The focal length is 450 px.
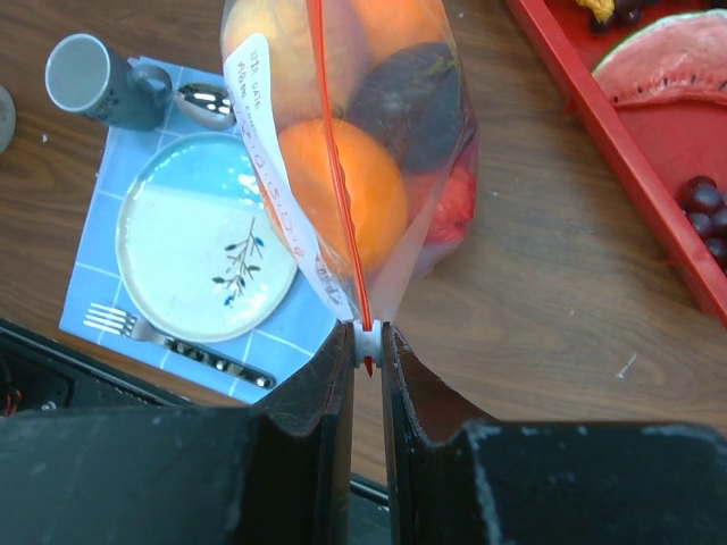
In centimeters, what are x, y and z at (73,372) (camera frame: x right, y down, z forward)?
(-33.0, 10.3, 48.7)

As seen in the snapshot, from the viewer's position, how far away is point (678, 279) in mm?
356

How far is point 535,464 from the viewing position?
3.1cm

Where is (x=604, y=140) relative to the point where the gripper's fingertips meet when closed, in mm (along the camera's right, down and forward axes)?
(163, -115, 159)

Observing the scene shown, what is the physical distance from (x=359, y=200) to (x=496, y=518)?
12.2 cm

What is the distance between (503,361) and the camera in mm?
387

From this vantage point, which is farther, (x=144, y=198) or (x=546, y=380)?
(x=144, y=198)

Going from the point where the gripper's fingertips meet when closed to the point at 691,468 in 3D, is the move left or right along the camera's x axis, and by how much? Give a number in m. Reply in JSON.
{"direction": "right", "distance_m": 0.024}

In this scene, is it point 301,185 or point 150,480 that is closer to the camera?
point 150,480

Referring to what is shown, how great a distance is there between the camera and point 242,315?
0.43 m

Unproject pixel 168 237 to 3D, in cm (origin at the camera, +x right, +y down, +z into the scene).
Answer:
(-20.9, -4.3, 45.7)

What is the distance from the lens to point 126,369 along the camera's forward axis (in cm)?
47.5

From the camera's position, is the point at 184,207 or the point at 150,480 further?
the point at 184,207

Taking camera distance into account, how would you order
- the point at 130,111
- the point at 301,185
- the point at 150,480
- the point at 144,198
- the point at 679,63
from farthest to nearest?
the point at 144,198 > the point at 130,111 > the point at 679,63 > the point at 301,185 > the point at 150,480

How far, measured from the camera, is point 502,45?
39.2cm

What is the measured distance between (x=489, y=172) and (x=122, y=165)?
15.08 inches

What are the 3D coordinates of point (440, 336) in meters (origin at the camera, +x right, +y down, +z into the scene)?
(0.060, 0.051, 0.400)

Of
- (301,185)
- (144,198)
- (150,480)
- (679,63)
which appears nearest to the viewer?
(150,480)

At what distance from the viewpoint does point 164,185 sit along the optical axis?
1.509 ft

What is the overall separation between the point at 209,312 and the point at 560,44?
37.8cm

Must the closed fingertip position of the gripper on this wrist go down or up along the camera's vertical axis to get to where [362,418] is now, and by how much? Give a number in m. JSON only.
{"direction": "down", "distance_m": 0.111}

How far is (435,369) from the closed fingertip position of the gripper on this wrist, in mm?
265

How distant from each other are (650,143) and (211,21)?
436mm

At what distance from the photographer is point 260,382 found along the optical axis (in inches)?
16.97

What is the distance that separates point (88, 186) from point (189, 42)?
0.637 feet

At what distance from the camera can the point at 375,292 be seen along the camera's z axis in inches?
5.72
